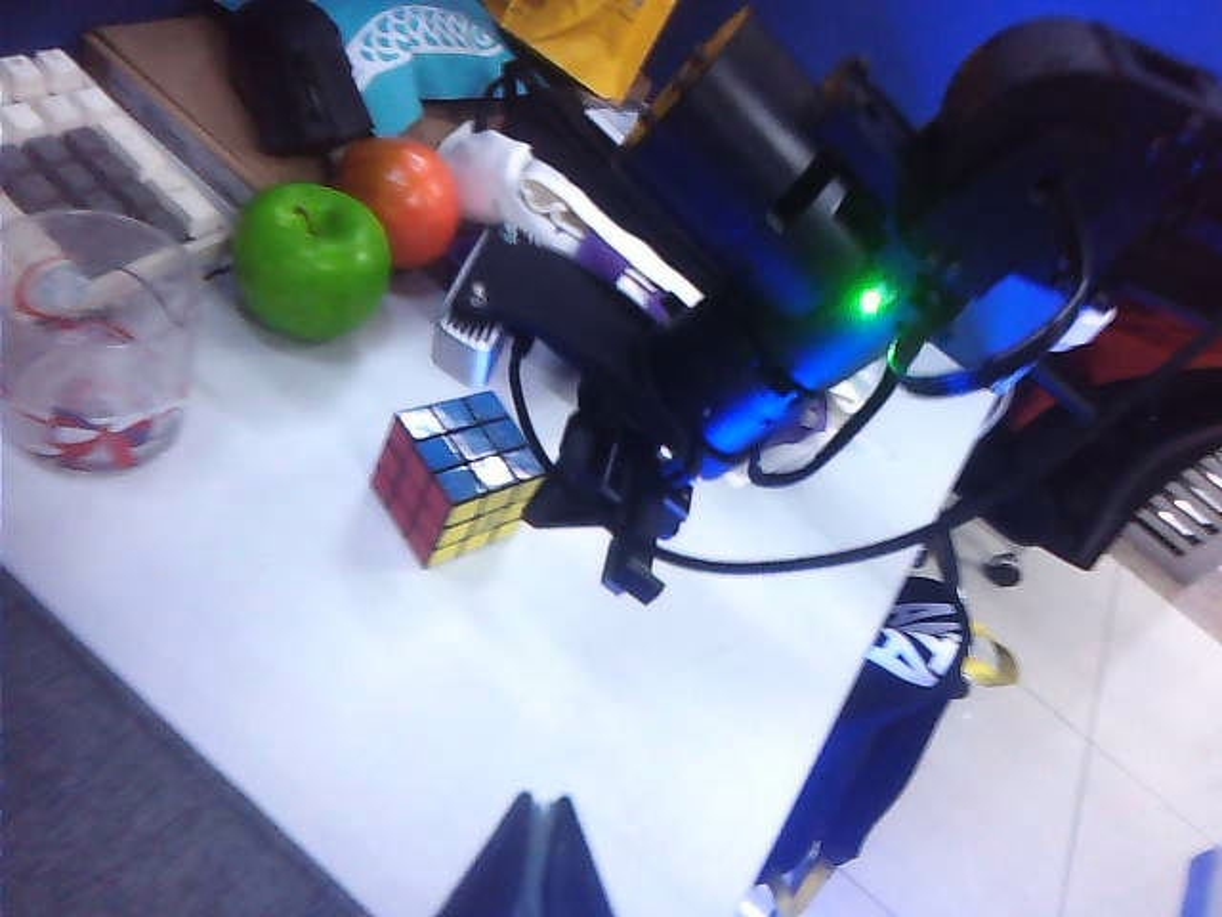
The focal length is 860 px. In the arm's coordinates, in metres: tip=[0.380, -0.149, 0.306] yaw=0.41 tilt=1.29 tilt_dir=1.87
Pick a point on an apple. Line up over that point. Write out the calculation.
Apple: pixel (310, 262)
Going straight down, the gripper lands: below the picture
Gap right in the picture ≈ -0.091 m
Gap up in the picture ≈ 0.334 m
Picture right, in the arm's axes = (cos(yaw), sin(yaw)) = (cos(0.41), sin(0.41)) = (0.917, 0.399)
Picture up, in the arm's axes = (-sin(yaw), cos(yaw)) = (-0.399, 0.917)
Move = gap right * picture right + gap up * picture up = -0.091 * (0.917, 0.399) + 0.334 * (-0.399, 0.917) = (-0.217, 0.270) m
Goal = tip + move = (0.380, -0.149) + (-0.217, 0.270) = (0.163, 0.121) m
Length of the move = sqrt((-0.217)^2 + 0.270^2) = 0.346 m
Lined up before moving (within 0.02 m)? 0.346 >= 0.02, so no
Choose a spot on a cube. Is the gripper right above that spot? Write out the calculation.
Cube: pixel (459, 478)
Going straight down, the gripper lands: below the picture
Gap right in the picture ≈ 0.003 m
Gap up in the picture ≈ 0.231 m
Picture right, in the arm's axes = (cos(yaw), sin(yaw)) = (cos(0.41), sin(0.41)) = (0.917, 0.399)
Picture up, in the arm's axes = (-sin(yaw), cos(yaw)) = (-0.399, 0.917)
Move = gap right * picture right + gap up * picture up = 0.003 * (0.917, 0.399) + 0.231 * (-0.399, 0.917) = (-0.089, 0.213) m
Goal = tip + move = (0.380, -0.149) + (-0.089, 0.213) = (0.291, 0.064) m
Length of the move = sqrt((-0.089)^2 + 0.213^2) = 0.231 m
Lined up (within 0.02 m)? 0.231 >= 0.02, so no
